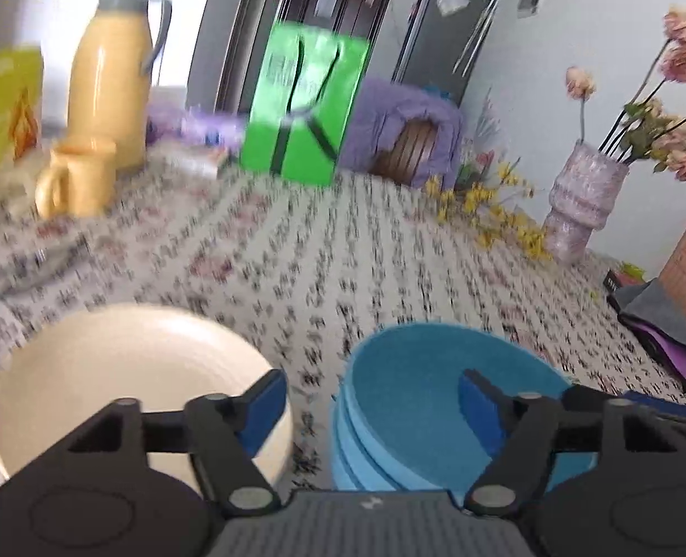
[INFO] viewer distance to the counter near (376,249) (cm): 59.7
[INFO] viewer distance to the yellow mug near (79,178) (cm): 43.4
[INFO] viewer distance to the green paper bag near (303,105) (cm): 69.0
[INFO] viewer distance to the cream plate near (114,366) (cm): 29.2
